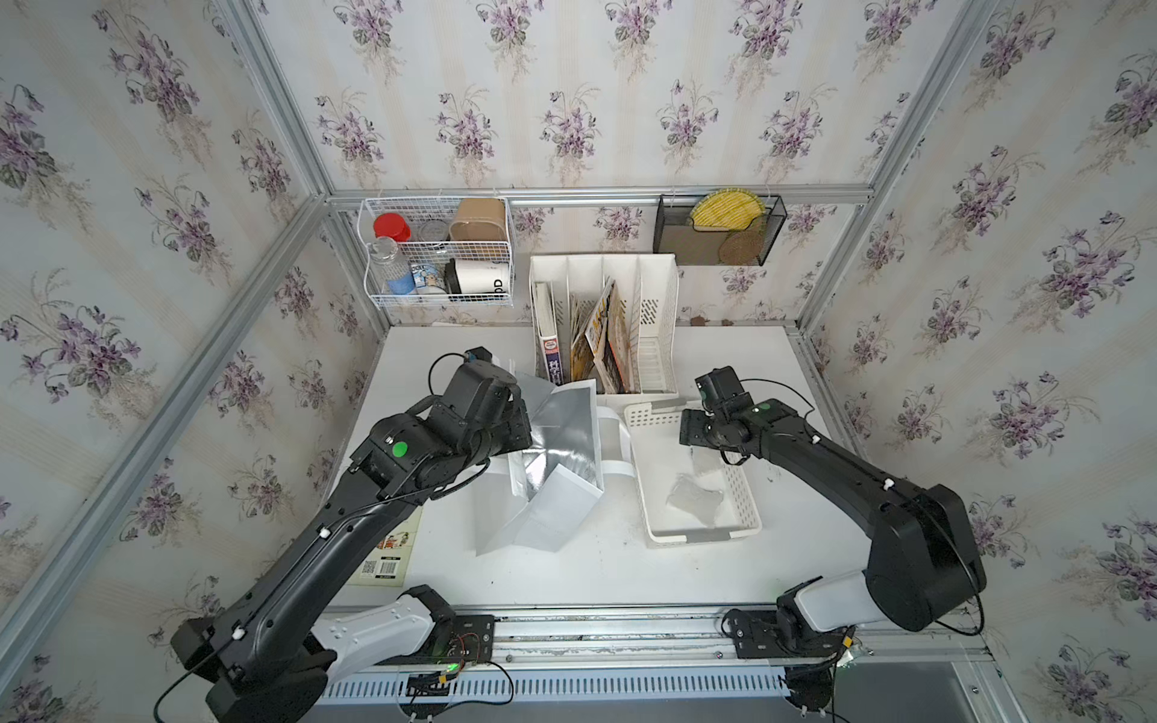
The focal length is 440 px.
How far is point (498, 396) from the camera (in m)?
0.48
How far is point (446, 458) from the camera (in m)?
0.43
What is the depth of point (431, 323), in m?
1.25
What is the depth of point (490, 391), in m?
0.47
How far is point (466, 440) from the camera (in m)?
0.48
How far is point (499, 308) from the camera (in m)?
1.23
